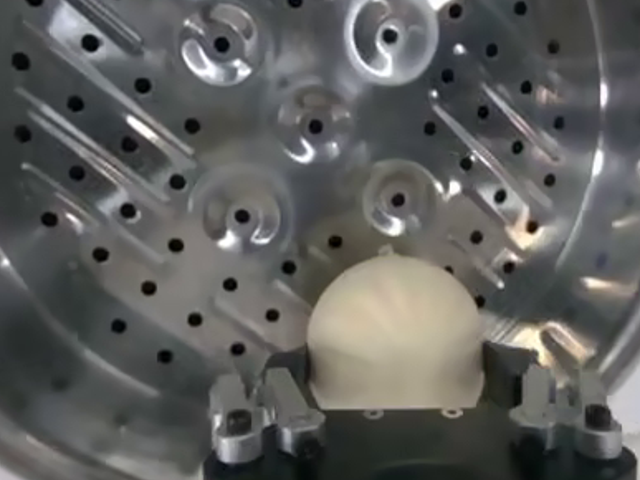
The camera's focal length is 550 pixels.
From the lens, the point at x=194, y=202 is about 24.5 cm away.
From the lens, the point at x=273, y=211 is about 24.8 cm away.
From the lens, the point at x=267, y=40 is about 22.9 cm away.
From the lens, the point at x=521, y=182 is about 25.4 cm away.
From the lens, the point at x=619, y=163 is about 23.6 cm away.
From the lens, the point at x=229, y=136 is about 23.8 cm away.
